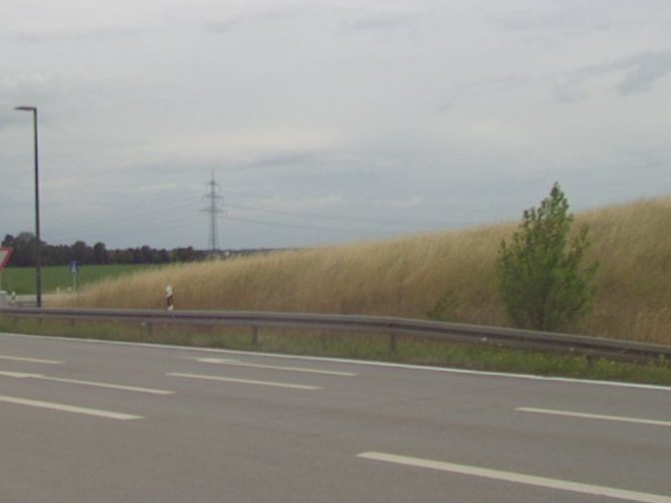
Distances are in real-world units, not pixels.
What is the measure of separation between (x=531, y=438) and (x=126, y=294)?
95.4ft

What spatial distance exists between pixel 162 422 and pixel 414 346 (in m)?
12.3

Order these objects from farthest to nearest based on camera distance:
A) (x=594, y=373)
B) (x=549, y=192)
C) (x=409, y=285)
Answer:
(x=409, y=285) > (x=549, y=192) > (x=594, y=373)

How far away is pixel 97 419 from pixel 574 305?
11.6 meters

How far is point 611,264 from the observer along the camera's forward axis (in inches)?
970

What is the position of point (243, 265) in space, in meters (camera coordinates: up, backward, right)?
(-0.46, -34.42, -3.19)

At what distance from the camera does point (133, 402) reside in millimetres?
12141

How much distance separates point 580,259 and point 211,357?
7.44 meters

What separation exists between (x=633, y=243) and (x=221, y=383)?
61.3ft

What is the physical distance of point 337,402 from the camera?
12.5 metres

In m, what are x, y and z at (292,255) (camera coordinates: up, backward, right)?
(-0.14, -33.76, -1.52)

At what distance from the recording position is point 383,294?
26.8 metres

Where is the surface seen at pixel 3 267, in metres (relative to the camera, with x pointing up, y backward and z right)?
(-0.70, -43.14, -14.62)

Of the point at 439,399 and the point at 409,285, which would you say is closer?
the point at 439,399

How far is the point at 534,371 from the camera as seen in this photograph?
16.6m

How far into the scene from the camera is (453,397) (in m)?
13.2

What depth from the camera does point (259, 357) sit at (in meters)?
20.6

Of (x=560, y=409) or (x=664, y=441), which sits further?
(x=560, y=409)

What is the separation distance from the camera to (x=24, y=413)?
1094 cm

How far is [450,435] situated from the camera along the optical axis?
9.78m

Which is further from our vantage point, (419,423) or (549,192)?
(549,192)

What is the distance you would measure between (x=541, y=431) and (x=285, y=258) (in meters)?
24.3

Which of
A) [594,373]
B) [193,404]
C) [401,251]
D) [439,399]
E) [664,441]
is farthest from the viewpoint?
[401,251]
